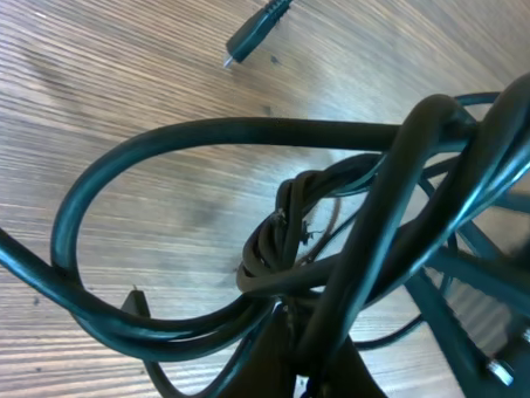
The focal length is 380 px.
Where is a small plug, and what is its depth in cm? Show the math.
Position in the image: (252, 34)
Endpoints: (224, 60), (283, 1)
Apparent span = √((283 − 224)² + (60 − 1)²) = 83 px
True span ≈ 5.1 cm
Depth = focal length × true span / apparent span = 380 × 5.1 / 83 = 23.3 cm
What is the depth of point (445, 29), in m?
0.310
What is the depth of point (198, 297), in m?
0.276
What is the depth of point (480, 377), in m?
0.149
